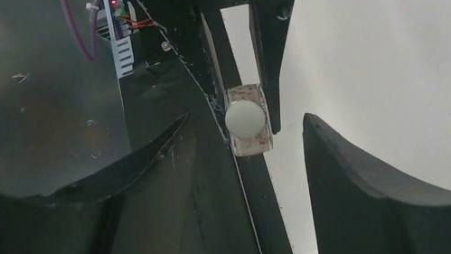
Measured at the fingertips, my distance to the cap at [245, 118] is 2 cm.
